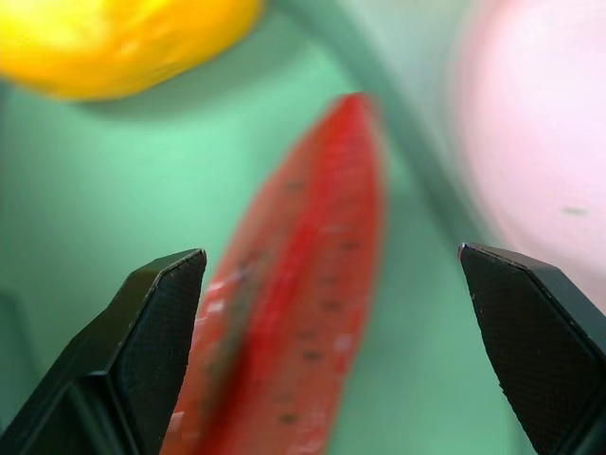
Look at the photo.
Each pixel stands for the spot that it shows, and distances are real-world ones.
What's the straight distance from the point at (584, 212) over to the point at (151, 392)? Round it. Tell me briefly.
That's roughly 0.18 metres.
Which is the closer of the two, the point at (586, 307) or the point at (181, 186)? Tell me briefly.
the point at (586, 307)
Which of the point at (178, 308) and the point at (331, 66) is the camera farther from? Tell me briefly.
The point at (331, 66) is farther.
Depth of the point at (584, 212) from the viewer? Round it. Tell me briefly.
Its depth is about 0.16 metres.
Depth reading at the point at (424, 182)? Round it. Tell me briefly.
0.16 metres or so.
What is the distance between the camera and the point at (151, 392)? Round it. Tell me briefly.
It's roughly 0.07 metres from the lens.
